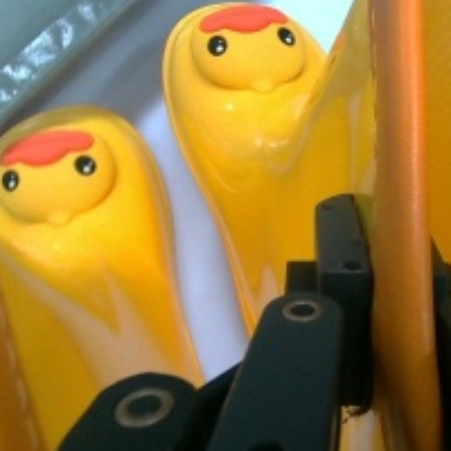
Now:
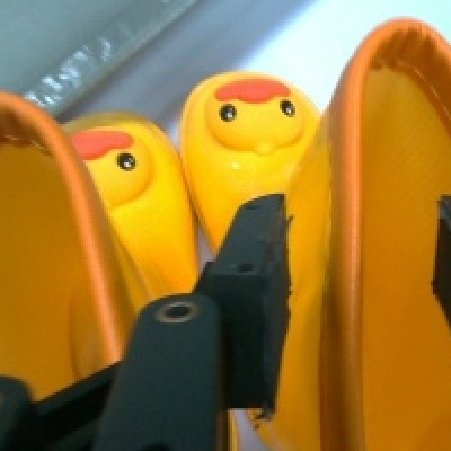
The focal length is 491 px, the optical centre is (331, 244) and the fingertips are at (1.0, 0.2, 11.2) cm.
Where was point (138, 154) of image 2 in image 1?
[99, 156]
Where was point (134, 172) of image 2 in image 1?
[94, 177]
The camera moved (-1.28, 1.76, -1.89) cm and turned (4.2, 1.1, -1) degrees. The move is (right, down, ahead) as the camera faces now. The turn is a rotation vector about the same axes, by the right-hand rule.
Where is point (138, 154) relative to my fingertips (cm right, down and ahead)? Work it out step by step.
Same point in image 1: (99, 156)
Lens distortion: small
With the camera's turn undone = (99, 156) rotated by (-4.2, -1.1, 1) degrees = (91, 188)
Disparity in x = 91 − 138 = -47 px
Pixels from centre = 91 − 331 = -240 px
Depth = (focal length × move right − pixels from centre × move ahead) / disparity = (491 × (-1.28) − (-240) × (-1.89)) / (-47) = (-628.48 − 453.6) / (-47) = -1082.08 / (-47) = 23.0 cm
Right of the camera = (x − centre x) × depth / focal length = (138 − 331) × 23.0 / 491 = -9.0 cm
Down from the camera = (y − centre y) × depth / focal length = (154 − 244) × 23.0 / 491 = -4.2 cm
From the fingertips = (right, down, depth) − fingertips = (-9.0, -4.2, 23.0) − (1.0, 0.2, 11.2) = (-10.0, -4.4, 11.8) cm
Between the fingers? no
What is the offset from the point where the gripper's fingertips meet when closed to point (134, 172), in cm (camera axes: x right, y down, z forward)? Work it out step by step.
Same point in image 1: (94, 177)
Lens distortion: small
With the camera's turn undone = (94, 177) rotated by (-4.2, -1.1, 1) degrees = (85, 209)
Disparity in x = 85 − 134 = -49 px
Pixels from centre = 85 − 331 = -246 px
Depth = (focal length × move right − pixels from centre × move ahead) / disparity = (491 × (-1.28) − (-246) × (-1.89)) / (-49) = (-628.48 − 464.94) / (-49) = -1093.42 / (-49) = 22.3 cm
Right of the camera = (x − centre x) × depth / focal length = (134 − 331) × 22.3 / 491 = -8.9 cm
Down from the camera = (y − centre y) × depth / focal length = (172 − 244) × 22.3 / 491 = -3.3 cm
From the fingertips = (right, down, depth) − fingertips = (-8.9, -3.3, 22.3) − (1.0, 0.2, 11.2) = (-9.9, -3.5, 11.1) cm
Between the fingers? no
